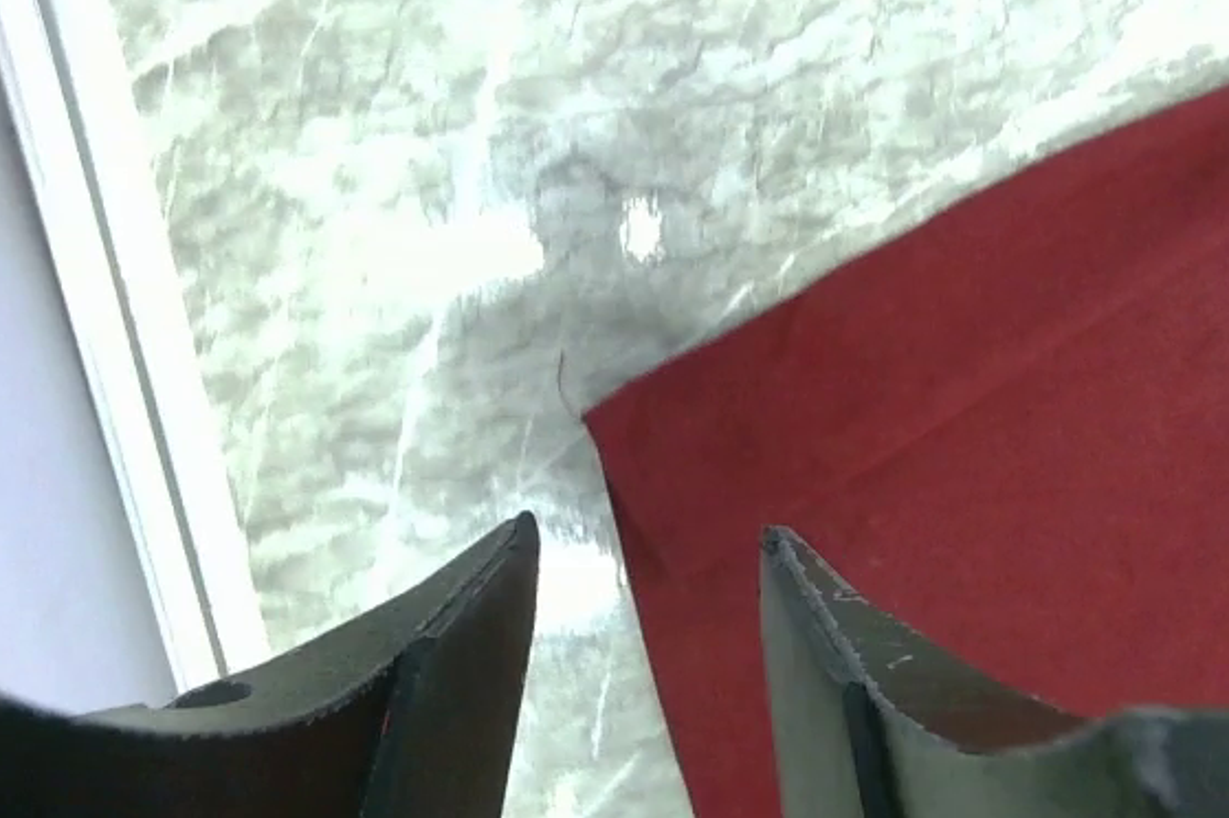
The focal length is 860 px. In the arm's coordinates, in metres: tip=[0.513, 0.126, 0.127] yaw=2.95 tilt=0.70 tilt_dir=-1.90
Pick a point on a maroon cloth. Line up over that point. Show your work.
Maroon cloth: pixel (1076, 423)
Spot straight below the gripper: (621, 438)
Offset right in the image ~ 0.144 m
Offset up in the image ~ 0.002 m
Image right, in the arm's axes = (cos(yaw), sin(yaw)) = (cos(2.95), sin(2.95)) = (-0.982, 0.190)
Image up, in the arm's axes = (-sin(yaw), cos(yaw)) = (-0.190, -0.982)
Move = offset right * image right + offset up * image up = 0.144 * (-0.982, 0.190) + 0.002 * (-0.190, -0.982) = (-0.142, 0.025) m
New position = tip + move = (0.513, 0.126) + (-0.142, 0.025) = (0.371, 0.151) m
Distance to move = sqrt((-0.142)**2 + 0.025**2) = 0.144 m
Lined up to begin with (within 0.02 m)? 0.144 >= 0.02, so no
